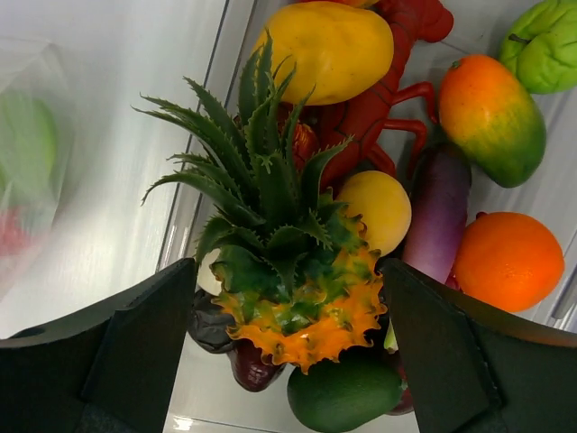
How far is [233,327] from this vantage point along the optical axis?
0.201 meters

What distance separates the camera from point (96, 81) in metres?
0.276

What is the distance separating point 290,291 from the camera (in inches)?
6.68

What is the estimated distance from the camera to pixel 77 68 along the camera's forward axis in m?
0.271

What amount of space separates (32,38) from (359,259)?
289 millimetres

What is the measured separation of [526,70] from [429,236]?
5.91 inches

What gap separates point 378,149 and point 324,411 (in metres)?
0.210

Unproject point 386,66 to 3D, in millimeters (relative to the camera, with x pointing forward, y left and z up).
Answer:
(223, -60, 98)

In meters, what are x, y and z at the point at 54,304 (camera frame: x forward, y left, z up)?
(0.316, 0.215, -0.076)

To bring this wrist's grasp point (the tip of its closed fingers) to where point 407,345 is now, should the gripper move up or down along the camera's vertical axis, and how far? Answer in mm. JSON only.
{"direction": "down", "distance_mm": 23}

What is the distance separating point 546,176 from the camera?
0.350 metres

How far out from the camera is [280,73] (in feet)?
0.686

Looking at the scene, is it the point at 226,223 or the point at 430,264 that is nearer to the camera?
the point at 226,223

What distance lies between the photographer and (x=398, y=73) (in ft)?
0.856

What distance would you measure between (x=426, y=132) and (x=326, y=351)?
19.8 centimetres

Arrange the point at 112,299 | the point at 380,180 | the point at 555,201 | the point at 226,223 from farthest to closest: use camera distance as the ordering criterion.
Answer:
the point at 555,201
the point at 380,180
the point at 226,223
the point at 112,299

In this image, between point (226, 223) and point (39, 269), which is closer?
point (226, 223)

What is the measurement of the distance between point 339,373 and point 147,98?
249 millimetres

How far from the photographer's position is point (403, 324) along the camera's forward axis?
124 millimetres

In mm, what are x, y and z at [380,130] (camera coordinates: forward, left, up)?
(271, -68, 69)

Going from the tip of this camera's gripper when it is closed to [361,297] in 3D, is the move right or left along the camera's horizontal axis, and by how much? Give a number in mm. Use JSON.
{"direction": "right", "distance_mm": 39}

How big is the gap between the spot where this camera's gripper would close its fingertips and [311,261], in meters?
0.028

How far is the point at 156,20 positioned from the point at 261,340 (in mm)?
250

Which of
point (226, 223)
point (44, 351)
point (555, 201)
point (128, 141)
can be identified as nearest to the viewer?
point (44, 351)

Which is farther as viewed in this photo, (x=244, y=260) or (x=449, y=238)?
(x=449, y=238)

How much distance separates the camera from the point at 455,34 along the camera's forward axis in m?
0.298

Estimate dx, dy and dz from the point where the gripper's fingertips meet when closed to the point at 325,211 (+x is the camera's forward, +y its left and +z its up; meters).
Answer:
(0.031, -0.019, 0.024)
